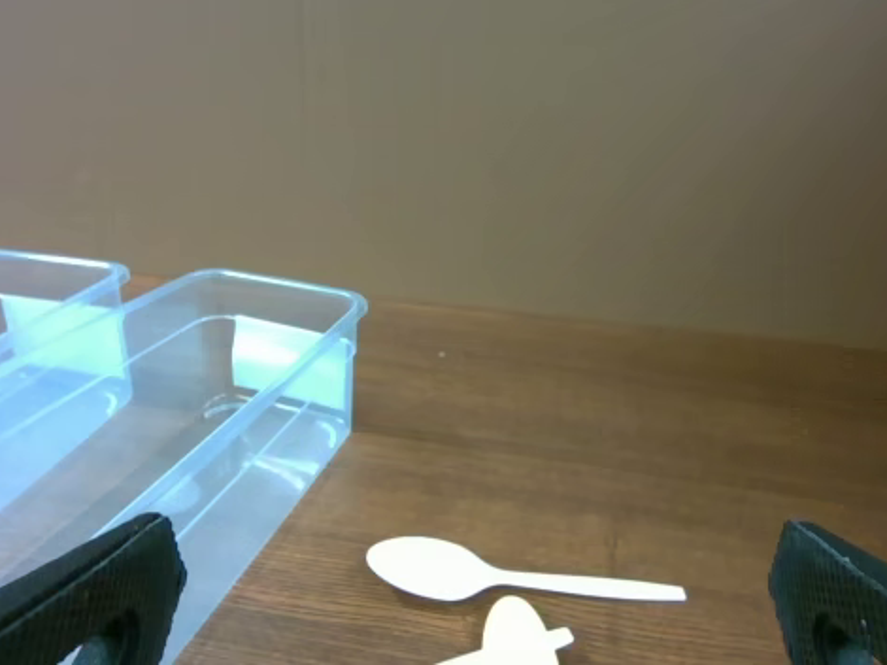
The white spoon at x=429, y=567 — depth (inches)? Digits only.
12.2
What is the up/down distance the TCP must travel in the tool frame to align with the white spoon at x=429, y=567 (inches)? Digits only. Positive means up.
-6.7
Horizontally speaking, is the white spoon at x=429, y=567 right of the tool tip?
no
